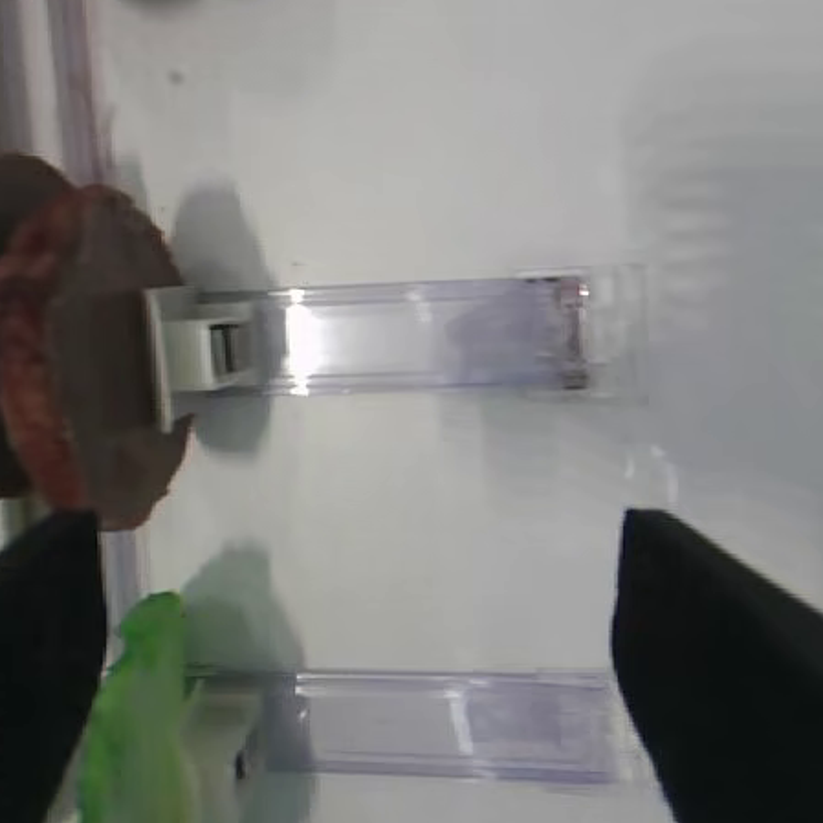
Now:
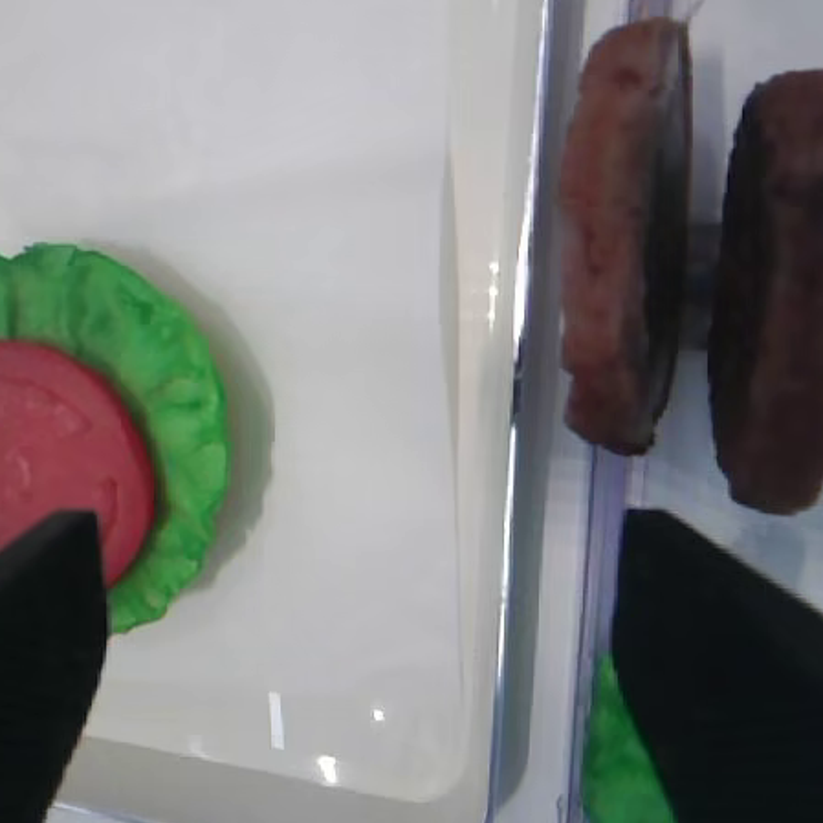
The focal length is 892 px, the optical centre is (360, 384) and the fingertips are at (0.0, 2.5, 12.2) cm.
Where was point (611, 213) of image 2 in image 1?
out of view
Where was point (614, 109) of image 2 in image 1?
out of view
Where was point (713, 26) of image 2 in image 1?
[129, 134]
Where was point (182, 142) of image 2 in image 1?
out of view
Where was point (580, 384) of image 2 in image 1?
out of view
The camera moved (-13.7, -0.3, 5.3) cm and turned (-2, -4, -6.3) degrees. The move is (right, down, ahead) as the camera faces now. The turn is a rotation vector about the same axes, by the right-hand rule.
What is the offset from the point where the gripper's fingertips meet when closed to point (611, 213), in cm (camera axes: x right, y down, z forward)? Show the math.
Same point in image 1: out of view, so can't triangulate
Depth by eye ~ 16.0 cm
Right of the camera = (x - centre x) * depth / focal length = (611 - 360) * 16.0 / 892 = 4.5 cm
Down from the camera = (y - centre y) * depth / focal length = (213 - 384) * 16.0 / 892 = -3.1 cm
From the fingertips = (right, down, depth) - fingertips = (4.5, -3.1, 16.0) - (0.0, 2.5, 12.2) = (4.5, -5.6, 3.8) cm
Would closing now pinch that exact spot? no
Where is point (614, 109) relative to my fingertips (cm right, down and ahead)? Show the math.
Same point in image 1: out of view, so can't triangulate
Depth by eye ~ 16.5 cm
Right of the camera = (x - centre x) * depth / focal length = (614 - 360) * 16.5 / 892 = 4.7 cm
Down from the camera = (y - centre y) * depth / focal length = (109 - 384) * 16.5 / 892 = -5.1 cm
From the fingertips = (right, down, depth) - fingertips = (4.7, -5.1, 16.5) - (0.0, 2.5, 12.2) = (4.7, -7.6, 4.3) cm
Would closing now pinch that exact spot? no
